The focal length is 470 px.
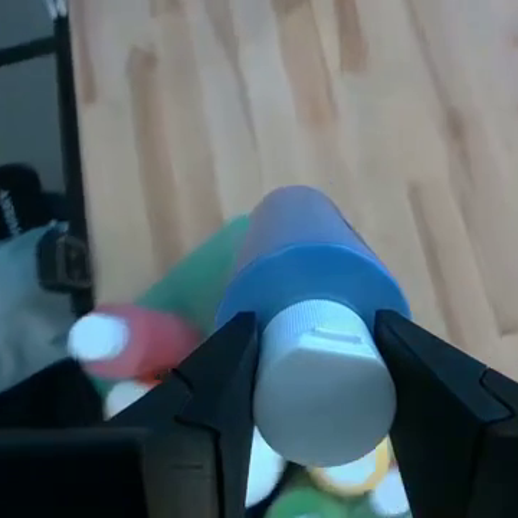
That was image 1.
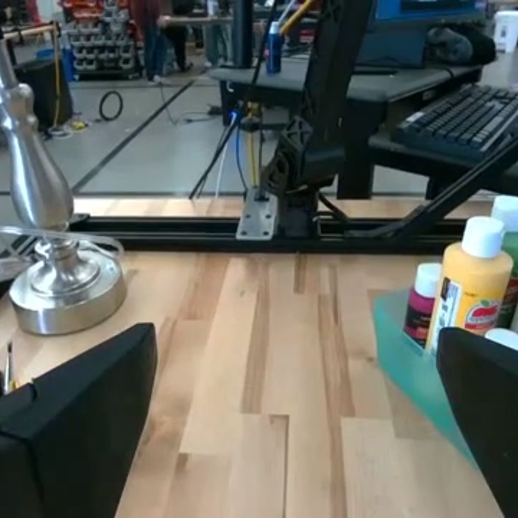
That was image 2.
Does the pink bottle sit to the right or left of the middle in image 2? right
